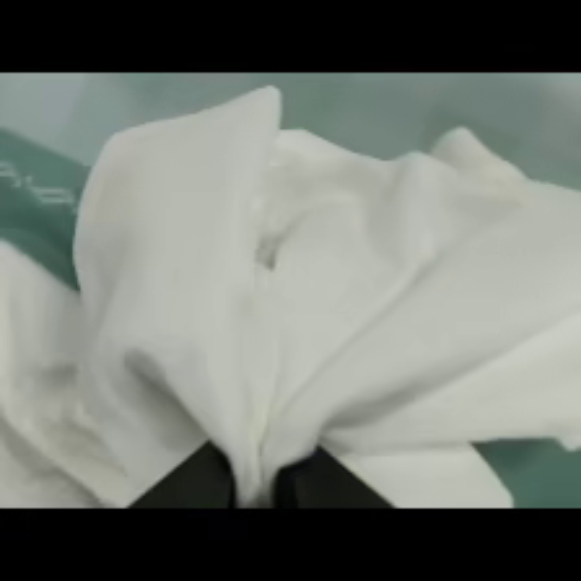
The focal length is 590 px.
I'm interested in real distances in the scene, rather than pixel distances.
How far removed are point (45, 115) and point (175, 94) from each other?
0.066 metres

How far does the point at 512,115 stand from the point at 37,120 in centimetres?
21.0

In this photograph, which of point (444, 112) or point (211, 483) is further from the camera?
point (444, 112)

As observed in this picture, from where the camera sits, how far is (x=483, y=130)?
9.26 inches

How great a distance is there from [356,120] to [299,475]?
0.159 meters

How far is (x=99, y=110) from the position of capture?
0.900 feet

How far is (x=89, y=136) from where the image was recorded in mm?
277

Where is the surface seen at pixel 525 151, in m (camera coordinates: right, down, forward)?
(0.107, -0.067, 0.233)

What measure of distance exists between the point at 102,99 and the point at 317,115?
0.100 metres

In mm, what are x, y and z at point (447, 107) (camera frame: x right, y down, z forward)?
(78, -86, 238)

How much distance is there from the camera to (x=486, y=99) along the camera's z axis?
0.766 ft

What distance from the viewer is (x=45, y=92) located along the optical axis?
0.280 meters

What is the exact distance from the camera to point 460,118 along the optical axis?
23.7cm

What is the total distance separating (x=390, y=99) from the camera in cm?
24.2

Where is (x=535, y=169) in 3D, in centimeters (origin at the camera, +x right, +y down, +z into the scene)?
(11.1, -6.0, 23.3)

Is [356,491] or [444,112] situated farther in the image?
[444,112]

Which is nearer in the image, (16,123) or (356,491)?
(356,491)

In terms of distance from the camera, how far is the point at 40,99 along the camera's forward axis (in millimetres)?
281

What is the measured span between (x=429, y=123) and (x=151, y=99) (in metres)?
0.121

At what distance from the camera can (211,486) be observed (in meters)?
0.142

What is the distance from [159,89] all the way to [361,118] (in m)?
0.091
